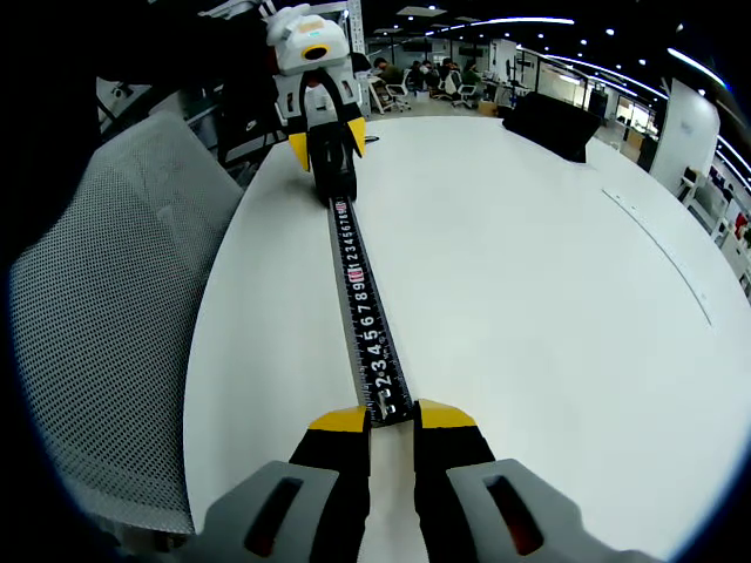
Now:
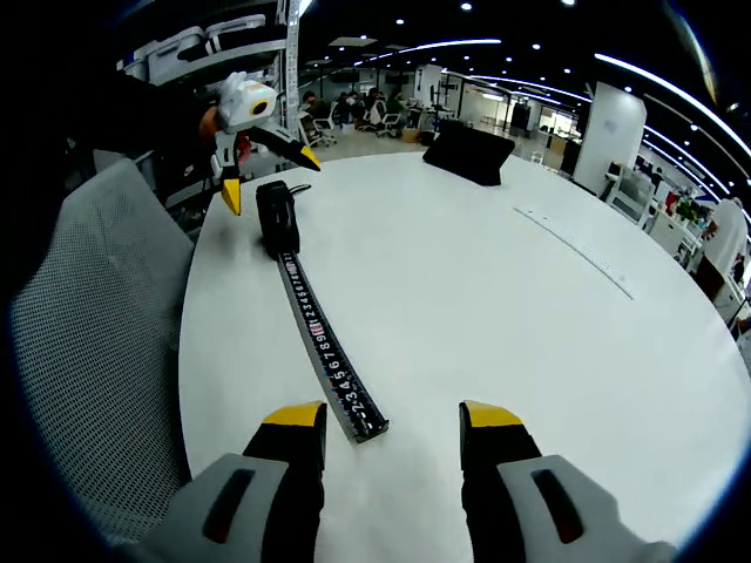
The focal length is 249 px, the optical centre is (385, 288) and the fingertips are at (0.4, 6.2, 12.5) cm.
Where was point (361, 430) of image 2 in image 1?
[379, 413]
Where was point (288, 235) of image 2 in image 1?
[342, 178]
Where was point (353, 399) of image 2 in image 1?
[380, 370]
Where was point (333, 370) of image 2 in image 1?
[365, 327]
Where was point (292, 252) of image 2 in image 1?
[347, 198]
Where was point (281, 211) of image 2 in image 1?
[333, 150]
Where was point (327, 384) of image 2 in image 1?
[353, 344]
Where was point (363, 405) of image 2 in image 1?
[390, 380]
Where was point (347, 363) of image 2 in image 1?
[384, 321]
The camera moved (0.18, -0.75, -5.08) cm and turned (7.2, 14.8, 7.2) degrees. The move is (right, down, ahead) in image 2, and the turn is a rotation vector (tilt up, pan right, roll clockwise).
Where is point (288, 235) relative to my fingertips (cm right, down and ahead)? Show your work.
In image 1: (342, 178)
Lens distortion: too large to triangulate
Estimated depth: about 28.1 cm
Right of the camera: about -11.7 cm
Down from the camera: about -6.4 cm
Offset = (right, down, depth) - fingertips = (-11.7, -6.4, 28.1) - (0.4, 6.2, 12.5) = (-12.1, -12.6, 15.6) cm
Is that point where the fingertips would close? no
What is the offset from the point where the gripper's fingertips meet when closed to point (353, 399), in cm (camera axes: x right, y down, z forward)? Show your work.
In image 1: (380, 370)
Lens distortion: too large to triangulate
Estimated depth: about 16.2 cm
Right of the camera: about -2.2 cm
Down from the camera: about 7.8 cm
Offset = (right, down, depth) - fingertips = (-2.2, 7.8, 16.2) - (0.4, 6.2, 12.5) = (-2.6, 1.6, 3.7) cm
Is that point where the fingertips would close? no
